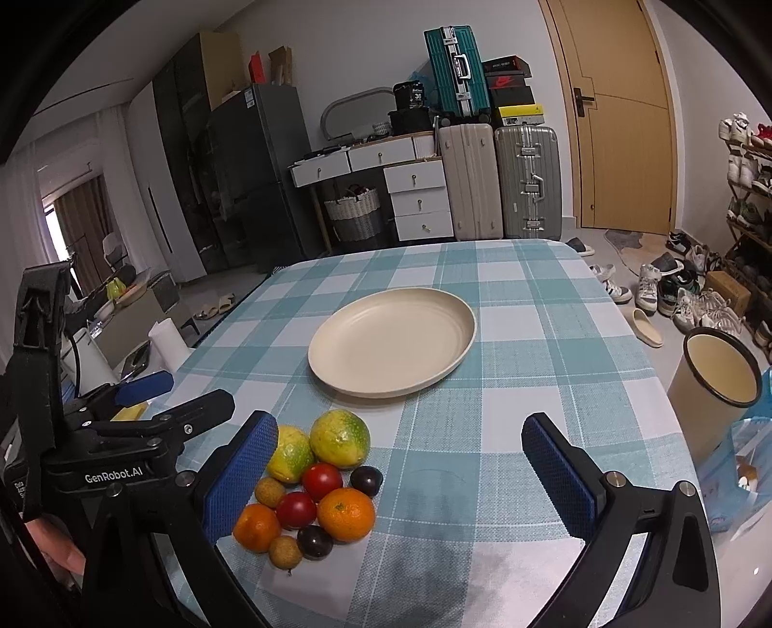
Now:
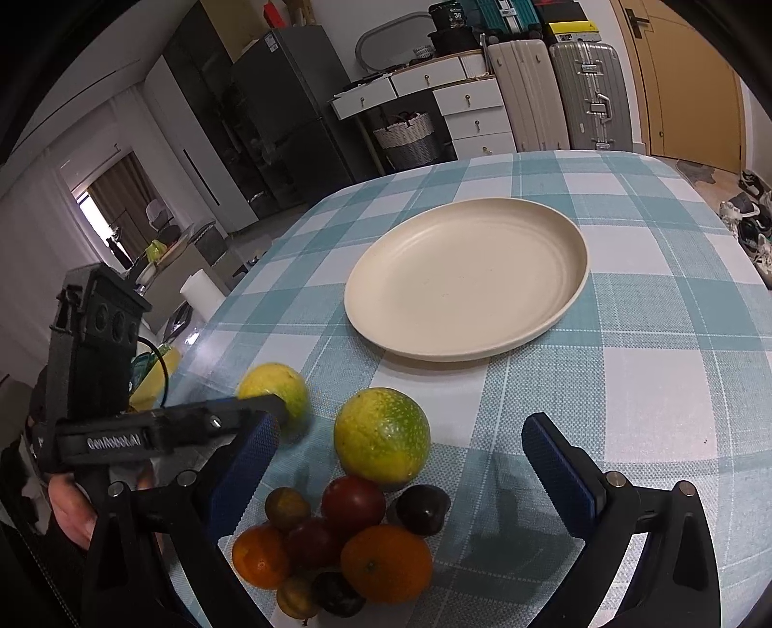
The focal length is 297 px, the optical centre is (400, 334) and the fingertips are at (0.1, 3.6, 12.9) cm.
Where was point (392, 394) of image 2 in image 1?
[348, 412]
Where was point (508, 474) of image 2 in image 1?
[418, 462]
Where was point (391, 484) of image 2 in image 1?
[347, 466]
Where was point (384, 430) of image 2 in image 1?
[345, 431]
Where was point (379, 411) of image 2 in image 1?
[343, 420]
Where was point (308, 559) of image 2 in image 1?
[292, 520]
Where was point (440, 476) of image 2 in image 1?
[375, 464]
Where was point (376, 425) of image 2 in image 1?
[341, 428]
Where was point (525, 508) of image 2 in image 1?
[431, 481]
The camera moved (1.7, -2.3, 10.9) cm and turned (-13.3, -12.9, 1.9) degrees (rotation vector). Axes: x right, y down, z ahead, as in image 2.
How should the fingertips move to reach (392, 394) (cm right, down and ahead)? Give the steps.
Same point in image 1: (348, 412)
Lens distortion: small
Corrected for the turn = (348, 412) rotated by (13.3, 12.9, -1.9) degrees = (418, 341)
Disparity in y = 341 - 394 = -53 px
Pixels from centre = 341 - 334 = 7 px
Depth = (focal length * move down - pixels from centre * move ahead) / disparity = (297 * (-2.3) - 7 * 10.9) / (-53) = (-683.1 - 76.3) / (-53) = -759.4 / (-53) = 14.3 cm
Right of the camera = (x - centre x) * depth / focal length = (392 - 400) * 14.3 / 297 = -0.4 cm
Down from the camera = (y - centre y) * depth / focal length = (394 - 334) * 14.3 / 297 = 2.9 cm
From the fingertips = (right, down, depth) - fingertips = (-0.4, 2.9, 14.3) - (0.1, 3.6, 12.9) = (-0.5, -0.7, 1.4) cm
Is that point where the fingertips would close? no
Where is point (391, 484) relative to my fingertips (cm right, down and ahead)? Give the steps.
Same point in image 1: (347, 466)
Lens distortion: small
Corrected for the turn = (347, 466) rotated by (13.3, 12.9, -1.9) degrees = (419, 389)
Disparity in y = 389 - 484 = -95 px
Pixels from centre = 389 - 334 = 55 px
Depth = (focal length * move down - pixels from centre * move ahead) / disparity = (297 * (-2.3) - 55 * 10.9) / (-95) = (-683.1 - 599.5) / (-95) = -1282.6 / (-95) = 13.5 cm
Right of the camera ~ -0.4 cm
Down from the camera ~ 7.5 cm
From the fingertips = (right, down, depth) - fingertips = (-0.4, 7.5, 13.5) - (0.1, 3.6, 12.9) = (-0.5, 3.9, 0.6) cm
Is that point where the fingertips would close? no
